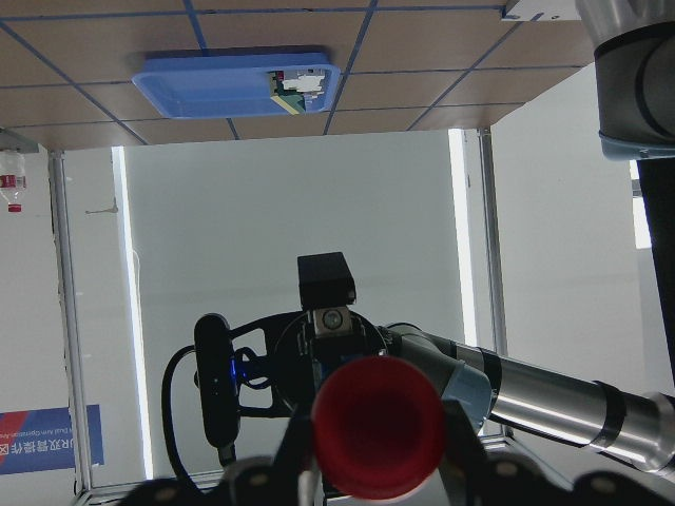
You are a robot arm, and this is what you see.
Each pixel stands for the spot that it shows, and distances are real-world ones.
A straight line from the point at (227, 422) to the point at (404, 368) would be 22 cm long.
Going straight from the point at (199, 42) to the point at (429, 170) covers 191 cm.
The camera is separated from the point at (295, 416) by 15 cm.
